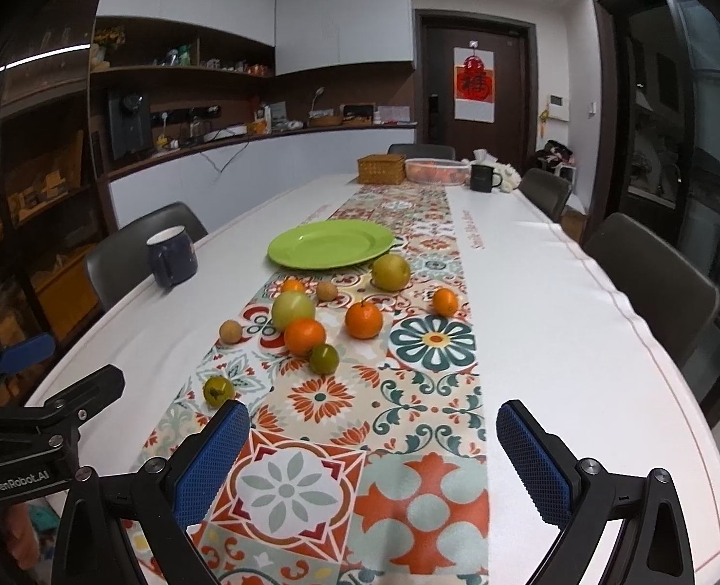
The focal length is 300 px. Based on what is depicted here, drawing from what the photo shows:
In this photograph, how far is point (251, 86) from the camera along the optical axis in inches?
75.29

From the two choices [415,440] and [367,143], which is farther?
[367,143]

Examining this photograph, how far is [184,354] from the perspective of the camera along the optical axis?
0.30 metres

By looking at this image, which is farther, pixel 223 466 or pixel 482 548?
pixel 482 548

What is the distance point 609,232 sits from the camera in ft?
1.47

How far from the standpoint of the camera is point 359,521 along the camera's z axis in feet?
0.50

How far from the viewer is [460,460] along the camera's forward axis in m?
0.19

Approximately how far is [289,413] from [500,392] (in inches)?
7.37

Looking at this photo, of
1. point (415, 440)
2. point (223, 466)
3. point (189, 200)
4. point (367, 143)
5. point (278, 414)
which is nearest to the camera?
point (223, 466)

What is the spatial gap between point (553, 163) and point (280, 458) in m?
2.31

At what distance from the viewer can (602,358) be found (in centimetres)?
25.5

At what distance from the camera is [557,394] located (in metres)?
0.23

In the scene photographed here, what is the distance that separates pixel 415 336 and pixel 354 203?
1.928 ft

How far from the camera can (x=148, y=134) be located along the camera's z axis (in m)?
1.11

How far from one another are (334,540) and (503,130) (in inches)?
106.80

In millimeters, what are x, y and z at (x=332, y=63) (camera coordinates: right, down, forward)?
(-215, -1620, 1666)

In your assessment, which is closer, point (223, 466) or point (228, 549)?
point (223, 466)

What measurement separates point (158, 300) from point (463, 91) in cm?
254.3

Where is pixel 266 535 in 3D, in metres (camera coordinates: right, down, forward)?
(-0.064, 0.157, 0.141)

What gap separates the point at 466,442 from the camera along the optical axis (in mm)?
199

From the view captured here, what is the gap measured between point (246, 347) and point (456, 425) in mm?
230

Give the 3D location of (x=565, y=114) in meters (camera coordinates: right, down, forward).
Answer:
(1.581, -1.448, 1.643)

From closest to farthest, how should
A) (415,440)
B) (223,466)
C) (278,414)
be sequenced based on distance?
(223,466) < (415,440) < (278,414)
